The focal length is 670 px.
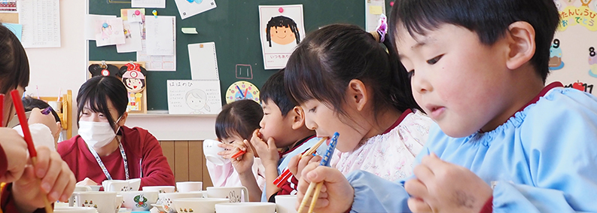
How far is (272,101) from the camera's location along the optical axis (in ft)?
9.06

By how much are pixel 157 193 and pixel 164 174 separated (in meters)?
1.27

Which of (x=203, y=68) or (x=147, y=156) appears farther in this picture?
(x=203, y=68)

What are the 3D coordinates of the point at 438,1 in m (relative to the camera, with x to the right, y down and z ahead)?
(0.22, -0.17, 1.10)

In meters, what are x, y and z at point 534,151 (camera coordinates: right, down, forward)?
(0.31, 0.06, 0.94)

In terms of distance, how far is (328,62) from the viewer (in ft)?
6.17

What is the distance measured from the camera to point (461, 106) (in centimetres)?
107

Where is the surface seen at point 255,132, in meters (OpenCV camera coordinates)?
(-0.18, 0.11, 2.74)

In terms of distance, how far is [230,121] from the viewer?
10.3 ft

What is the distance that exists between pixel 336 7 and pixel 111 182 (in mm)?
2207

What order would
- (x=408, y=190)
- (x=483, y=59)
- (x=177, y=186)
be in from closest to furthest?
(x=408, y=190) → (x=483, y=59) → (x=177, y=186)

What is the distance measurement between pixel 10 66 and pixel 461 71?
1.33m

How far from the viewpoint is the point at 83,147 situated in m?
3.08

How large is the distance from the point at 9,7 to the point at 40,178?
3056 mm

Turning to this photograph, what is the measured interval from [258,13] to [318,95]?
2051 mm

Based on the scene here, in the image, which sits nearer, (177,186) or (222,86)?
(177,186)

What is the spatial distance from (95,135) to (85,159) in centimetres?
15

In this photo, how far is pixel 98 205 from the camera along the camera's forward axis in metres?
1.41

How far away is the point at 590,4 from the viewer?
4493 millimetres

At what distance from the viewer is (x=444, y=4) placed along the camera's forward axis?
1092mm

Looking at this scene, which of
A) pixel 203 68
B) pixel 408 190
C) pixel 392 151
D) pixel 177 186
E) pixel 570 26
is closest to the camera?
pixel 408 190

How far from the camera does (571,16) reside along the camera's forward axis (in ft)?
14.6
